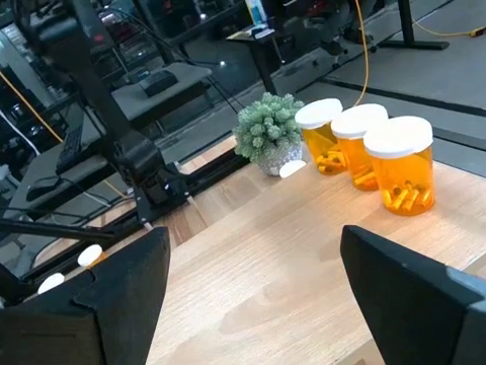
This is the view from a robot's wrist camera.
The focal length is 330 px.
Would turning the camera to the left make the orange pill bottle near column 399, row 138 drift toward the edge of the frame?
Yes

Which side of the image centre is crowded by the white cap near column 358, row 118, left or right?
Right

